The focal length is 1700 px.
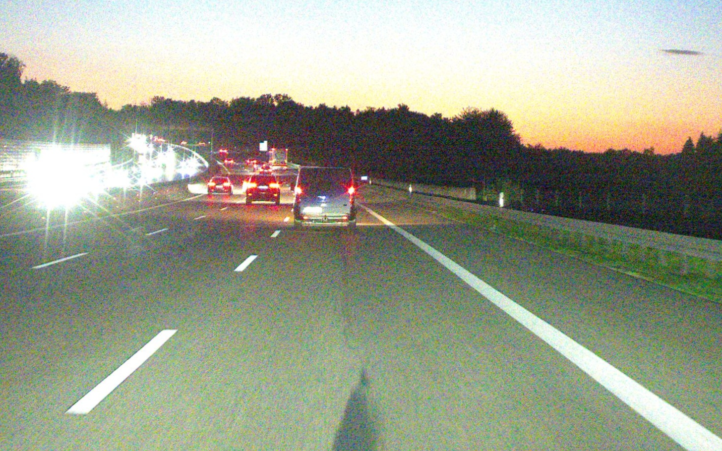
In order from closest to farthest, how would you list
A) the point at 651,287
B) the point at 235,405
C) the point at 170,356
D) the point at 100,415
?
the point at 100,415, the point at 235,405, the point at 170,356, the point at 651,287

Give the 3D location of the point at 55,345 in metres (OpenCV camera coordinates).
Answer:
(-2.81, 1.10, 15.63)

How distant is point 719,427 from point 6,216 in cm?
4139

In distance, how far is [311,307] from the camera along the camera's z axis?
21.0m

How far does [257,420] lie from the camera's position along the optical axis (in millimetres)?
11035

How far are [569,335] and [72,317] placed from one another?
17.6 ft

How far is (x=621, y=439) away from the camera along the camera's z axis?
10370 millimetres

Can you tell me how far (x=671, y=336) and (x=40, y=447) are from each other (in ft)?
30.4

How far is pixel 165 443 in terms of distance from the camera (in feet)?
32.7

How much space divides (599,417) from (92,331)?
7.20 m

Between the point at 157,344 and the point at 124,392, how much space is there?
353 centimetres

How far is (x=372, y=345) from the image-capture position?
16131 mm

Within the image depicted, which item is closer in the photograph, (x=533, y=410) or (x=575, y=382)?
(x=533, y=410)

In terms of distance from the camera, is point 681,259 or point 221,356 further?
point 681,259

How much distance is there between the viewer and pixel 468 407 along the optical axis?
1166 cm

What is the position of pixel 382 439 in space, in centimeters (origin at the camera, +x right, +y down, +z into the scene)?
(13, 128, 1028)

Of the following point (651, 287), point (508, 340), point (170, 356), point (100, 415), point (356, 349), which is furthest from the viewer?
point (651, 287)

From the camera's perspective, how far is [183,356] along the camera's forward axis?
48.6 ft

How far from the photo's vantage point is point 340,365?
1436 cm

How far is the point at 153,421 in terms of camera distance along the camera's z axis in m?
10.9

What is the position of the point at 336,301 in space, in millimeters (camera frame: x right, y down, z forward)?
(-316, 978, 21968)

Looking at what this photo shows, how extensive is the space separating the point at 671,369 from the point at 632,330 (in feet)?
12.4

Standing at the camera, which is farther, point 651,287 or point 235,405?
point 651,287
